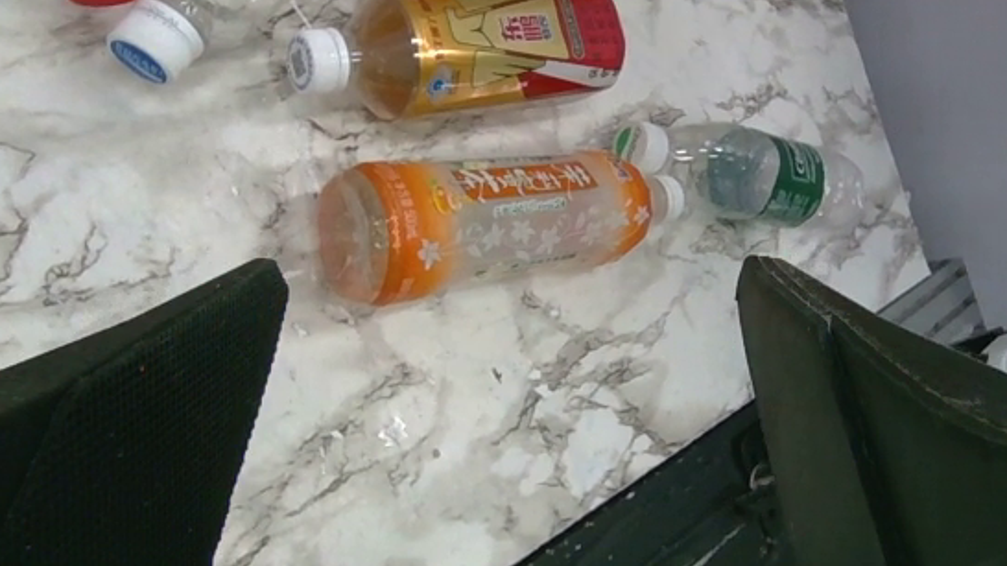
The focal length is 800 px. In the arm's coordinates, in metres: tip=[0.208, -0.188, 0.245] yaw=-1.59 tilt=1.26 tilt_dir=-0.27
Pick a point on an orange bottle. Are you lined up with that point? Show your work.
Orange bottle: at (487, 224)
Spot straight below the gripper: (163, 354)
Gap right in the image ≈ 0.118 m
Gap up in the image ≈ 0.062 m
Image right, in the arm's axes = (cos(yaw), sin(yaw)) = (cos(-1.59), sin(-1.59)) = (-0.019, -1.000)
Image up, in the arm's axes = (-sin(yaw), cos(yaw)) = (1.000, -0.019)
Move = gap right * image right + gap up * image up = 0.118 * (-0.019, -1.000) + 0.062 * (1.000, -0.019) = (0.060, -0.119) m
New position = tip + move = (0.208, -0.188) + (0.060, -0.119) = (0.268, -0.307) m
Distance to move = sqrt(0.060^2 + (-0.119)^2) = 0.133 m
Lined up (within 0.02 m)? 0.133 >= 0.02, so no
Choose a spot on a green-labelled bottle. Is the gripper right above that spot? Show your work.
Green-labelled bottle: at (755, 176)
Spot straight below the gripper: (163, 354)
Gap right in the image ≈ 0.336 m
Gap up in the image ≈ 0.129 m
Image right, in the arm's axes = (cos(yaw), sin(yaw)) = (cos(-1.59), sin(-1.59)) = (-0.019, -1.000)
Image up, in the arm's axes = (-sin(yaw), cos(yaw)) = (1.000, -0.019)
Move = gap right * image right + gap up * image up = 0.336 * (-0.019, -1.000) + 0.129 * (1.000, -0.019) = (0.123, -0.338) m
New position = tip + move = (0.208, -0.188) + (0.123, -0.338) = (0.331, -0.526) m
Distance to move = sqrt(0.123^2 + (-0.338)^2) = 0.360 m
Lined up (within 0.02 m)? 0.360 >= 0.02, so no
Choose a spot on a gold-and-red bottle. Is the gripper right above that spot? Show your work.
Gold-and-red bottle: at (487, 45)
Spot straight below the gripper: (163, 354)
Gap right in the image ≈ 0.111 m
Gap up in the image ≈ 0.149 m
Image right, in the arm's axes = (cos(yaw), sin(yaw)) = (cos(-1.59), sin(-1.59)) = (-0.019, -1.000)
Image up, in the arm's axes = (-sin(yaw), cos(yaw)) = (1.000, -0.019)
Move = gap right * image right + gap up * image up = 0.111 * (-0.019, -1.000) + 0.149 * (1.000, -0.019) = (0.147, -0.114) m
New position = tip + move = (0.208, -0.188) + (0.147, -0.114) = (0.355, -0.302) m
Distance to move = sqrt(0.147^2 + (-0.114)^2) = 0.186 m
Lined up (within 0.02 m)? 0.186 >= 0.02, so no
